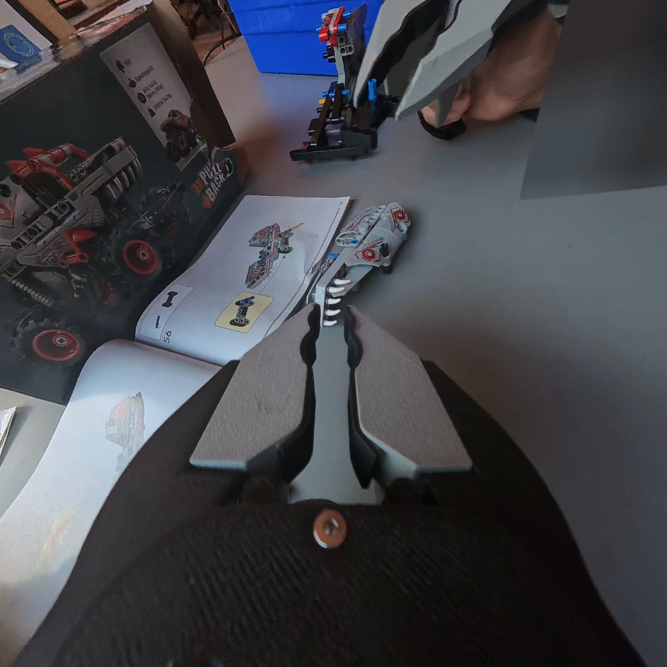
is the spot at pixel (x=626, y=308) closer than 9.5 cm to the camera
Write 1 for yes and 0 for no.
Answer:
0
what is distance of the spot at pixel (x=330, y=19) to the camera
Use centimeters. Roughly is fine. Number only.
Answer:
27
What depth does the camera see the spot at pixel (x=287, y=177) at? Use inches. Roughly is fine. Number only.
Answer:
12
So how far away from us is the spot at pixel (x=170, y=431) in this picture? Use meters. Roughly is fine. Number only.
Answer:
0.07
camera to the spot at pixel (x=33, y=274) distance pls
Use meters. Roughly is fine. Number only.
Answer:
0.17
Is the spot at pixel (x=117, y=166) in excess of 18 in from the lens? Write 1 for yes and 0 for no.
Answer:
0
